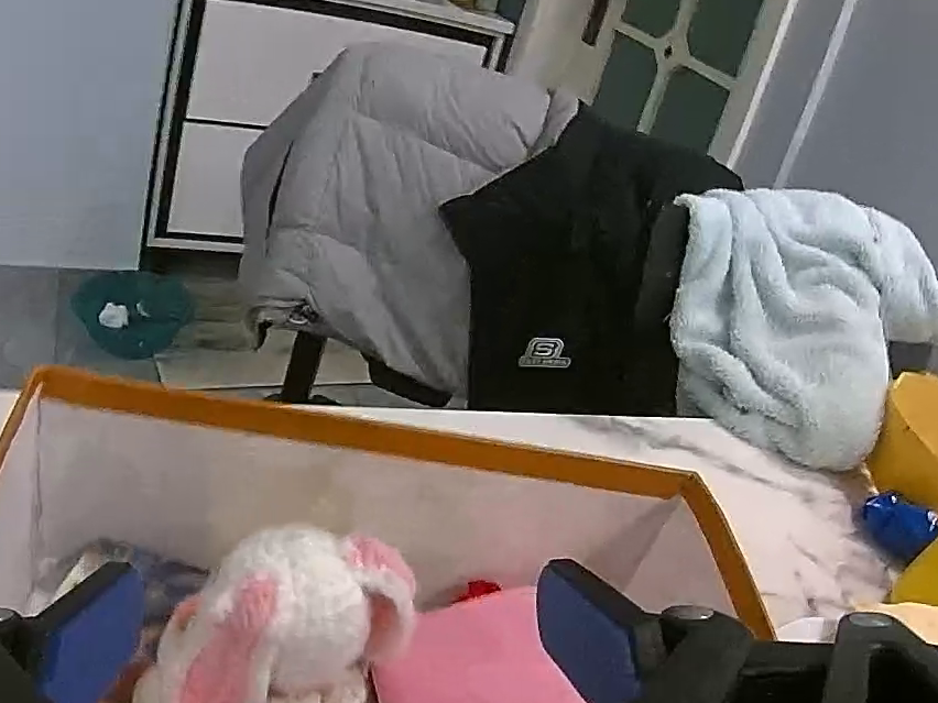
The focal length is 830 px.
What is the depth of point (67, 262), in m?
1.839
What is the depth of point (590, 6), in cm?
169.5
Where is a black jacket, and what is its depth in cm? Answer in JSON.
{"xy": [574, 300], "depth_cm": 80.1}
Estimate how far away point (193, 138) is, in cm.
178.2
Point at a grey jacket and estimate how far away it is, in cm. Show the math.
Location: (353, 255)
Opposite edges: (337, 339), (438, 57)
Apparent size = √((438 − 337)² + (339 − 57)²) = 300 px
True size ≈ 33.3 cm
Distance from the camera = focal length × true size / apparent size = 830 × 33.3 / 300 = 92.1 cm
